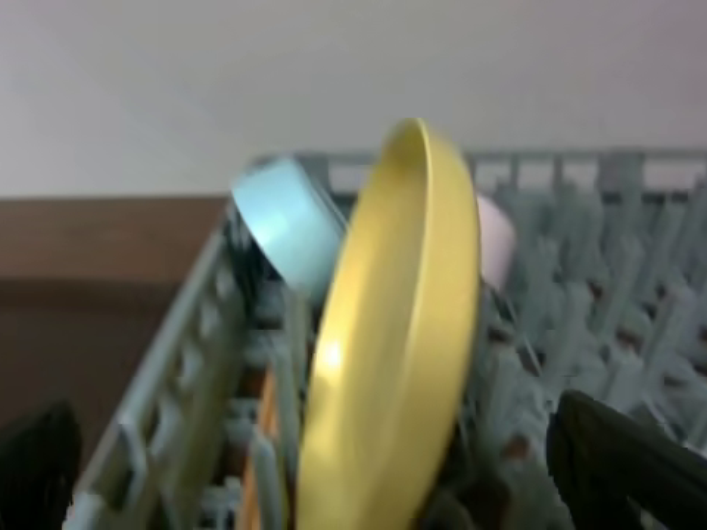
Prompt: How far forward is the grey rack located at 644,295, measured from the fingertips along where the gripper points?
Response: 257 millimetres

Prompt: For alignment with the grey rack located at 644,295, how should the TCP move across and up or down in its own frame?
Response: Right by 263 millimetres, down by 106 millimetres

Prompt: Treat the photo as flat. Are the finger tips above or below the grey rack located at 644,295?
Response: Below

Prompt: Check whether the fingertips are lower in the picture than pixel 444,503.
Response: No

